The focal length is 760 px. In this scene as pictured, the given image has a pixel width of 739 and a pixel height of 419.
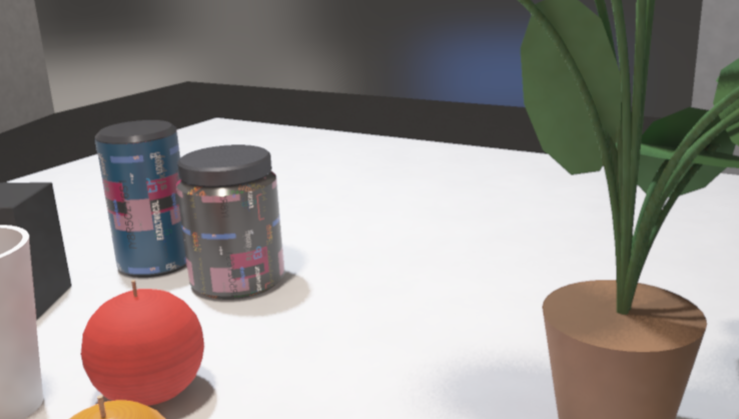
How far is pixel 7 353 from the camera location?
0.429 metres

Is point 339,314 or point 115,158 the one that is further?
point 115,158

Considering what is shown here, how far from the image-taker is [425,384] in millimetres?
470

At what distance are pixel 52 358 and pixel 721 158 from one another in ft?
1.436

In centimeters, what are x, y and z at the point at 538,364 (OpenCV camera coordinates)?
(10.7, 9.9, 48.8)

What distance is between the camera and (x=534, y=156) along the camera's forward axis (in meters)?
0.938

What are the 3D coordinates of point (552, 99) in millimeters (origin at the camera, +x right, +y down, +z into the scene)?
(91, -54, 382)

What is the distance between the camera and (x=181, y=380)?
44.3 centimetres

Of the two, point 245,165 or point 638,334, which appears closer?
point 638,334

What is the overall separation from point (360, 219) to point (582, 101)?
1.333 feet

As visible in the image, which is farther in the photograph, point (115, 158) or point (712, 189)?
point (712, 189)

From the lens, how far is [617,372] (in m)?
0.367

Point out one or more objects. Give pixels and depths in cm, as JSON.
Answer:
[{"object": "can", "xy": [142, 195], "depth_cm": 61.2}, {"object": "jar", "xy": [230, 221], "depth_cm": 56.6}]

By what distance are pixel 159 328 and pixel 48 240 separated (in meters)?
0.210

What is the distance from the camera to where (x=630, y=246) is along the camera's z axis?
1.248 feet

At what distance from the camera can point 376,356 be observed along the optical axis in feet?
1.654

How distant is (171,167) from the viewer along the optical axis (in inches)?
24.49

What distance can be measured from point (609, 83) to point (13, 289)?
1.093 feet
